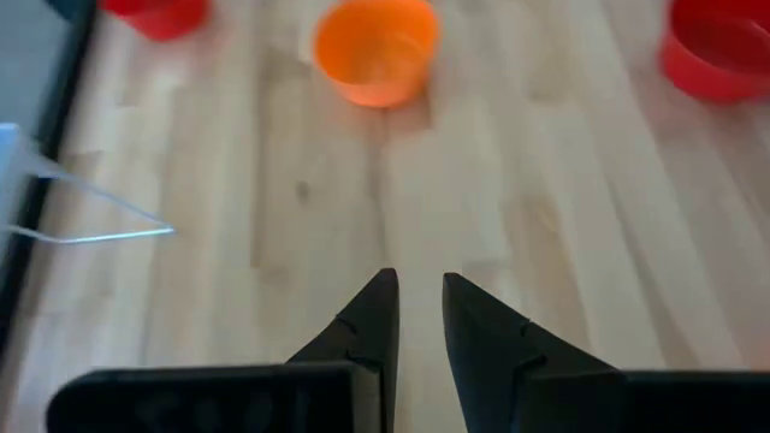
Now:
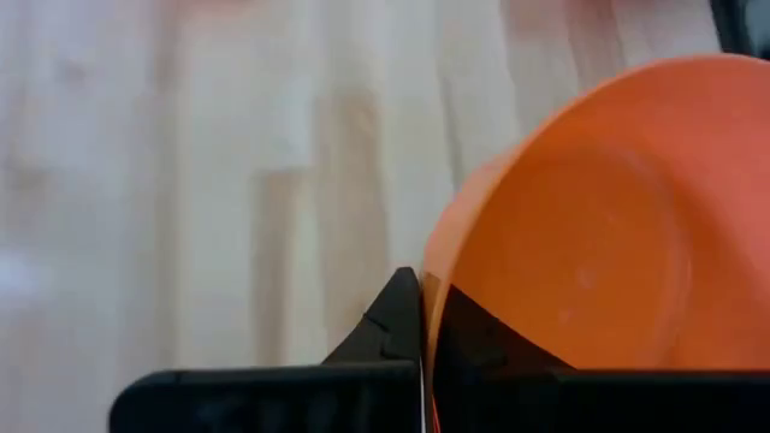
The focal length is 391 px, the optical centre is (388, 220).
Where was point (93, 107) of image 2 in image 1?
[320, 217]
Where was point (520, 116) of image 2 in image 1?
[684, 208]
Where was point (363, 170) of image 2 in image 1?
[553, 260]
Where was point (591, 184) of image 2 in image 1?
out of view
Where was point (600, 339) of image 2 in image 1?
out of view
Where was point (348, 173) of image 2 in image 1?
[540, 263]
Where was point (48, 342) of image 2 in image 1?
hidden
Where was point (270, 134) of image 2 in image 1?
[467, 233]
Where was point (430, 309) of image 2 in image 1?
on the gripper
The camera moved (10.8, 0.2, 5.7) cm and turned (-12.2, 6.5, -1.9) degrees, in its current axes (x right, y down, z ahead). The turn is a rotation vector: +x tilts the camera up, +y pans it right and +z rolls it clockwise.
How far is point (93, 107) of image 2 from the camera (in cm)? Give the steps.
In image 1: (320, 217)
Lens distortion: small
Without the rotation = (320, 217) rotated by (12.2, -6.5, 1.9) degrees = (272, 128)
Disparity in x = 272 - 93 = 179 px
Pixels from centre = 272 - 388 = -116 px
Depth = (focal length * move right - pixels from centre * move ahead) / disparity = (391 * 10.8 - (-116) * 5.7) / 179 = (4222.8 - (-661.2)) / 179 = 4884 / 179 = 27.3 cm
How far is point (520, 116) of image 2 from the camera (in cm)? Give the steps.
In image 1: (684, 208)
Lens distortion: small
Without the rotation = (684, 208) rotated by (12.2, -6.5, 1.9) degrees = (627, 136)
Disparity in x = 627 - 520 = 107 px
Pixels from centre = 627 - 388 = 239 px
Depth = (focal length * move right - pixels from centre * move ahead) / disparity = (391 * 10.8 - 239 * 5.7) / 107 = (4222.8 - 1362.3) / 107 = 2860.5 / 107 = 26.7 cm
